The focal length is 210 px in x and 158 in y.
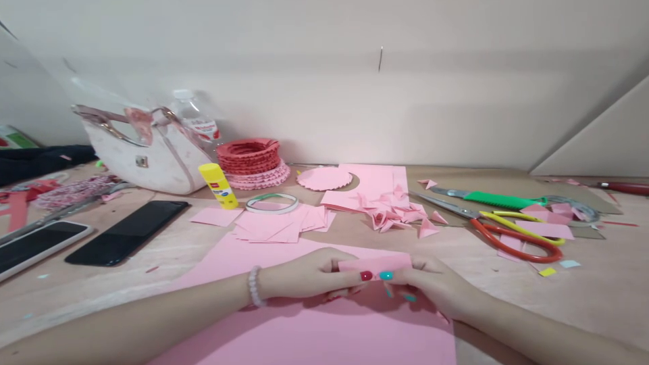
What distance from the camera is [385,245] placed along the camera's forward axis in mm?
304

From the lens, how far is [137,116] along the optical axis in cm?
42.2

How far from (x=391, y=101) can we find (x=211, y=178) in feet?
1.308

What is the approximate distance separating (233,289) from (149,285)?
0.145m

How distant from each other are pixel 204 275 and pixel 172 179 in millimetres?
260

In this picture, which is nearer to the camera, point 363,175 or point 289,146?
point 363,175

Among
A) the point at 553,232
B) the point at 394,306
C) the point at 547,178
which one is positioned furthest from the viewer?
the point at 547,178

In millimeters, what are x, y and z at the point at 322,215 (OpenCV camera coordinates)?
(-3, 77, 369)

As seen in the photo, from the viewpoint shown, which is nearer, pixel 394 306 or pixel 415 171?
pixel 394 306

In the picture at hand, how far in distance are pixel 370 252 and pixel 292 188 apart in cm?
26.5

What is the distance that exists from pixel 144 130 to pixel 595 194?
0.901 meters

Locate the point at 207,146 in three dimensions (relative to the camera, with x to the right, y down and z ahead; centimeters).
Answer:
(-24.7, -10.0, 47.0)

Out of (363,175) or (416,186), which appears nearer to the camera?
(416,186)

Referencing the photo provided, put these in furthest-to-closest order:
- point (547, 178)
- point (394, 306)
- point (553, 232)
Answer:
point (547, 178), point (553, 232), point (394, 306)

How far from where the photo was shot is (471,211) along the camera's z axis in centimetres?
35.1

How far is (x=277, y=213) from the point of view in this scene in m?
0.380

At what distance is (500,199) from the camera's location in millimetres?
362

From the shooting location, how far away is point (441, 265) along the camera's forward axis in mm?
203

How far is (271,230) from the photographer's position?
342 millimetres

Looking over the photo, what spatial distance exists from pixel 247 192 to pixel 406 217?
12.57 inches

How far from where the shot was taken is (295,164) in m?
0.565

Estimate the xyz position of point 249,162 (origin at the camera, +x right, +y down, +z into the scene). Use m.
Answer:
(-0.149, -0.053, 0.434)

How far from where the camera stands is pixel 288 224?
35.3 centimetres
